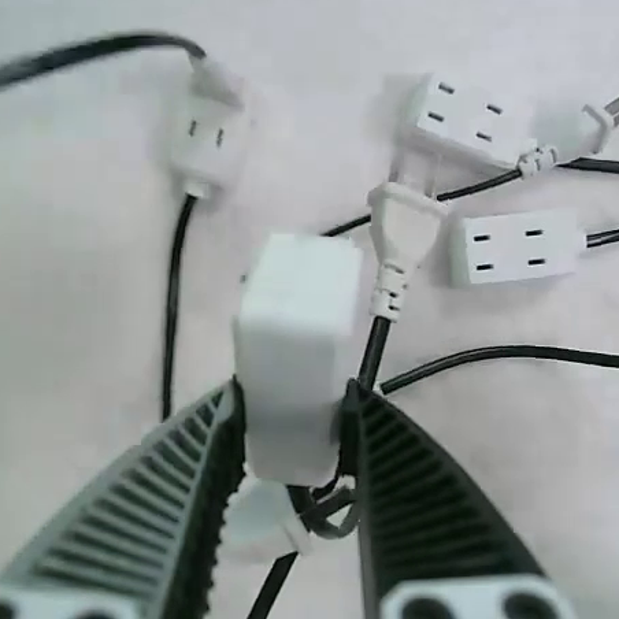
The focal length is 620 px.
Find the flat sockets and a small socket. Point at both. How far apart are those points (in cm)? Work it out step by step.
Flat sockets: at (518, 248), depth ≈ 26.2 cm
Small socket: at (211, 133), depth ≈ 27.1 cm
Gap in the image plane ≈ 14.1 cm
Depth gap = 27.1 - 26.2 = 0.9 cm
Total distance = sqrt(gap in the image plane^2 + depth gap^2) = sqrt(14.1^2 + 0.9^2) = 14.1 cm
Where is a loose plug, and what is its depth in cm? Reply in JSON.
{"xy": [404, 228], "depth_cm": 19.9}
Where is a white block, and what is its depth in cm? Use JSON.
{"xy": [299, 321], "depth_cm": 10.7}
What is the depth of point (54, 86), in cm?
28.4
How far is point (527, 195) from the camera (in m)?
0.279
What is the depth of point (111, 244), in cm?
28.5
